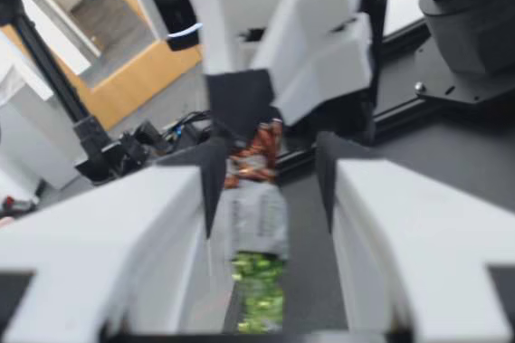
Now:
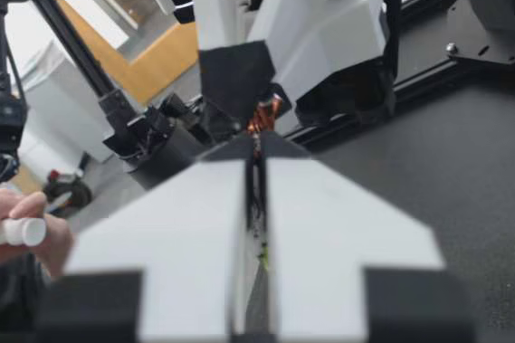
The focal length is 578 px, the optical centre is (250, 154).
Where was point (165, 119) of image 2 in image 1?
[139, 146]
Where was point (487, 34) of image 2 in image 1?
[453, 76]
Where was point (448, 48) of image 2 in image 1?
[417, 87]
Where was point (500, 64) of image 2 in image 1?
[465, 103]
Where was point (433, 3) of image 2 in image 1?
[400, 44]
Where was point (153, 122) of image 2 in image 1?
[128, 149]
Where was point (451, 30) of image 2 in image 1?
[418, 70]
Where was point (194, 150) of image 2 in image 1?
hidden
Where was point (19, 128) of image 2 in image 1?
out of view
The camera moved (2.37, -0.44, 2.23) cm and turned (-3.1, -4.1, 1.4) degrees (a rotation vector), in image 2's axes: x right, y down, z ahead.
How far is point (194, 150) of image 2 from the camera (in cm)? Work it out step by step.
Match in image 1: hidden, so can't triangulate
Estimated depth ≈ 87.1 cm
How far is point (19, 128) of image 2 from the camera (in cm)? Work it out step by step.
Match in image 1: out of view, so can't triangulate
Estimated depth ≈ 84.1 cm
